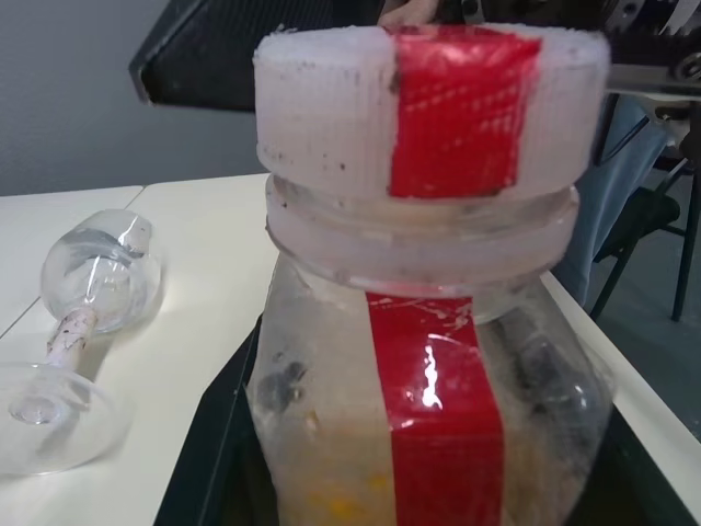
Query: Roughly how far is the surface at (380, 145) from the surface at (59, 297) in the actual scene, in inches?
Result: 10.6 inches
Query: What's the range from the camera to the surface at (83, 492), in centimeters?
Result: 19.9 centimeters
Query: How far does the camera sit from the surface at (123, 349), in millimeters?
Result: 283 millimeters
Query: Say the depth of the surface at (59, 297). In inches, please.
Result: 10.2 inches
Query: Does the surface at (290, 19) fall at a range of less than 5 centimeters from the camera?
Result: No
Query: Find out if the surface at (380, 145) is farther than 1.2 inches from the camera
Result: Yes
